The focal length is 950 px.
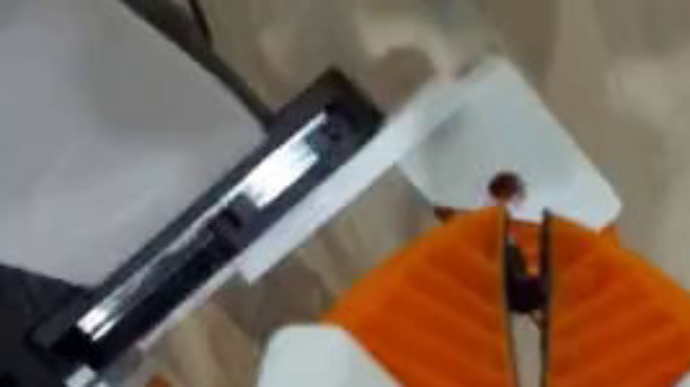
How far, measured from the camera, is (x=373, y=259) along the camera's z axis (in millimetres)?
439

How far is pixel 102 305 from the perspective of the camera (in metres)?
0.245

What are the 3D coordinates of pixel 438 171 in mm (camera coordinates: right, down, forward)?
(25, -6, 247)

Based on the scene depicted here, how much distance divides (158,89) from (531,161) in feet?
0.314

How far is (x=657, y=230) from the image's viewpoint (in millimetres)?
415

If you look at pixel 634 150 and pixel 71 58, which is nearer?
pixel 71 58

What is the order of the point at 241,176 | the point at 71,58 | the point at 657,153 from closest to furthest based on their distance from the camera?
1. the point at 71,58
2. the point at 241,176
3. the point at 657,153

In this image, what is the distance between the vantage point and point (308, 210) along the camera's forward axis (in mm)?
235

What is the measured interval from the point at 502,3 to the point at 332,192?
0.201 metres

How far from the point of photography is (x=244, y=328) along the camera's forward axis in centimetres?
45.8

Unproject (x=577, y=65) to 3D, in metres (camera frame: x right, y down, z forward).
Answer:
(0.102, -0.056, 0.405)

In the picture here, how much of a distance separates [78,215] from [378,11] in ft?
0.752

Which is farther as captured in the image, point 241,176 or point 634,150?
point 634,150

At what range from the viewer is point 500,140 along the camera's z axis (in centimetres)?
24.5

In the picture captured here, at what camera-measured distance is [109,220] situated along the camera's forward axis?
22.1 centimetres

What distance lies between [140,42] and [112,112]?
1.5 centimetres

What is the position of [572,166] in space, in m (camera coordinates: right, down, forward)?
(0.060, -0.007, 0.246)

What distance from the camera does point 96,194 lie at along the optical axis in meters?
0.212

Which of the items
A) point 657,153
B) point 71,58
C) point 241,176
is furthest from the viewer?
point 657,153

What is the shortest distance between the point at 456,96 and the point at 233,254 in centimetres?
6.7

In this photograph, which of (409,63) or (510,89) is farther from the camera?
(409,63)

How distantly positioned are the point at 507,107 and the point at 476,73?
13 millimetres

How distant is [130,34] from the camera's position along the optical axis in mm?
194
